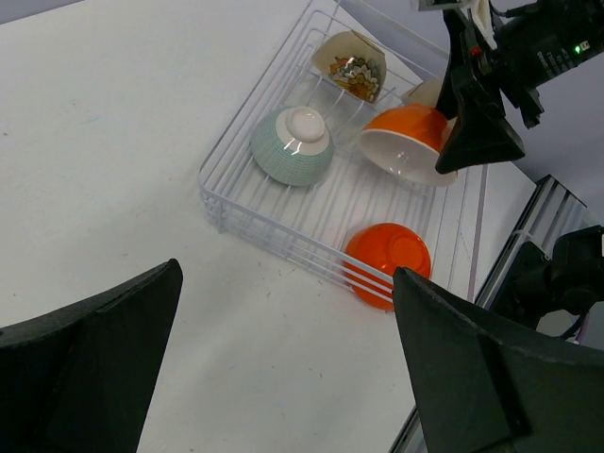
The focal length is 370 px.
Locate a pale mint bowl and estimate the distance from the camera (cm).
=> <293, 143>, 44.1 cm
